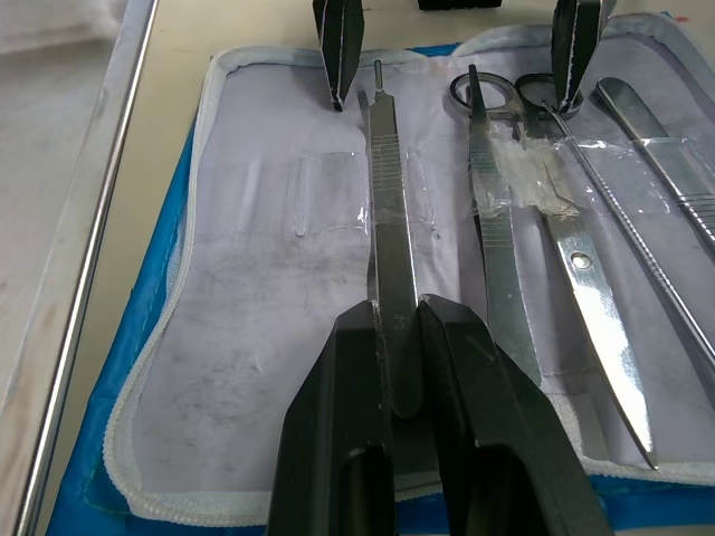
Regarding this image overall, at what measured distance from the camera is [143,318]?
111 millimetres

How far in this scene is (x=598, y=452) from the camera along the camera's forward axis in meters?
0.09

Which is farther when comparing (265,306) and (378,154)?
(378,154)

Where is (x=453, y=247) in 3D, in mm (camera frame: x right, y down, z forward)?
(26, -5, 115)

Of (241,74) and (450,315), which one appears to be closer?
(450,315)

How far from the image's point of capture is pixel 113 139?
0.17 m

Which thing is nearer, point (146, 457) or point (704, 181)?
point (146, 457)

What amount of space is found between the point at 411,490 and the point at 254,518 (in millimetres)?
31

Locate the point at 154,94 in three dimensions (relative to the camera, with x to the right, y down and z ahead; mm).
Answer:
(-86, -74, 184)

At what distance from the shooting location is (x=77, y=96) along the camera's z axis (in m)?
0.20

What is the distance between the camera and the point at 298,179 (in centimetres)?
13.7

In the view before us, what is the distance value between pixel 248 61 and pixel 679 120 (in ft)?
0.50

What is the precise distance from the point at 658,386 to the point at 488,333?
42mm

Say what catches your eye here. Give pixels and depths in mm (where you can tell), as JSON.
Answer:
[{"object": "flat steel handle", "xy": [390, 223], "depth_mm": 122}, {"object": "clear strap", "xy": [358, 193]}]

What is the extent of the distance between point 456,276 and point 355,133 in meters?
0.07

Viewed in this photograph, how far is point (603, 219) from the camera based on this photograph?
0.375 ft

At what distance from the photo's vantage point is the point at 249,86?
16.8cm

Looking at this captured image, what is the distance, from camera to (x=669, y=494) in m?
0.08
